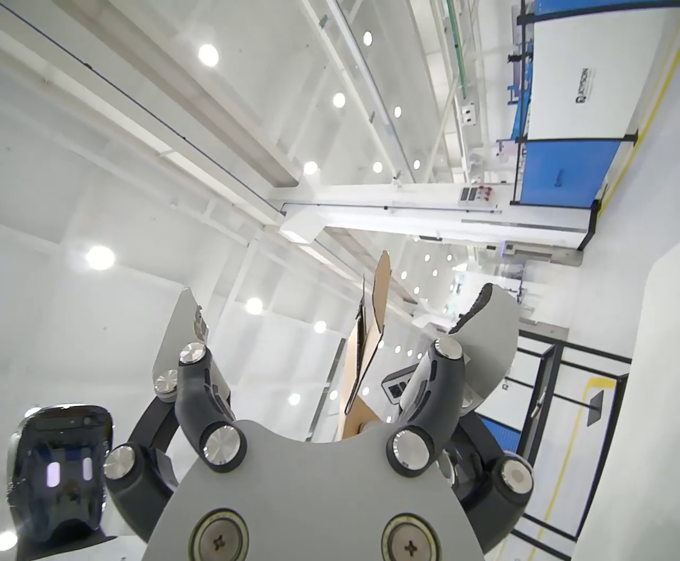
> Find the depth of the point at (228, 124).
2.82 metres
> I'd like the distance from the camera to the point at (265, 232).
3.65 metres
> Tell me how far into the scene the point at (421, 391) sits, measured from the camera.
0.08 metres
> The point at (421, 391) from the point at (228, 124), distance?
3.38 metres
